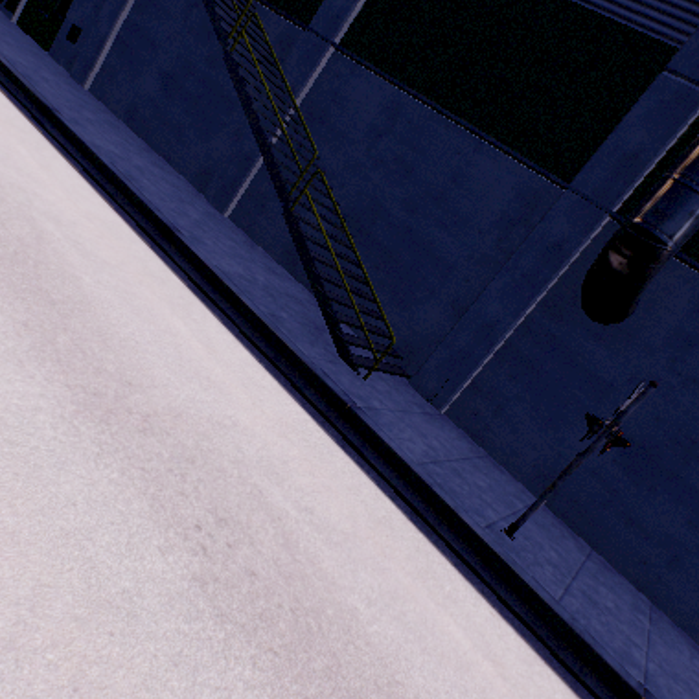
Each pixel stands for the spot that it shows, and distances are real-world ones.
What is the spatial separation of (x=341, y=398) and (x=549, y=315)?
5.30 meters

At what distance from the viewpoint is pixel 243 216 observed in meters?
15.8

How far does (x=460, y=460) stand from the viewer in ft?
33.5

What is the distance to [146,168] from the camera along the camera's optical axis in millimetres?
14459

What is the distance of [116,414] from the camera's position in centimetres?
503

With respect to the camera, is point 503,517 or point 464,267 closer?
point 503,517

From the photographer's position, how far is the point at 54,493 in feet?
12.3

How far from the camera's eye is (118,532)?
383 centimetres

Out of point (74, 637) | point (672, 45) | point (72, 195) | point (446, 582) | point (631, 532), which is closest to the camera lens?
point (74, 637)

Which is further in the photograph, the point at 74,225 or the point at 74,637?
the point at 74,225

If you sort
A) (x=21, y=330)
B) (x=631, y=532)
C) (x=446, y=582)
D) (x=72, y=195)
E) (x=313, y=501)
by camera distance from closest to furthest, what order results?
1. (x=21, y=330)
2. (x=313, y=501)
3. (x=446, y=582)
4. (x=72, y=195)
5. (x=631, y=532)

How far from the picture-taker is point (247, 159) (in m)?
15.7

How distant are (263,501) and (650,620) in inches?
294

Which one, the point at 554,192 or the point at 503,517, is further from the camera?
the point at 554,192

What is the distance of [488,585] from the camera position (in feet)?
23.1

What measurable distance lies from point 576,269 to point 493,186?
2.50m

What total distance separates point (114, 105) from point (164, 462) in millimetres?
17373

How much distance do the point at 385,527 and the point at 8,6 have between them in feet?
82.8

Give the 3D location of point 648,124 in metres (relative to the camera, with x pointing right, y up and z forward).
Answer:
(5.40, 4.04, 11.37)

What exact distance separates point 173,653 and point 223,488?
1.93 meters

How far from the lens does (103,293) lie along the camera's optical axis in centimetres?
709

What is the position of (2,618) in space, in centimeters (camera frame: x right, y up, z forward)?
(-176, -137, 280)

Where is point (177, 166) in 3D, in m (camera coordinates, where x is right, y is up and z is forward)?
(-5.02, 5.23, 17.17)
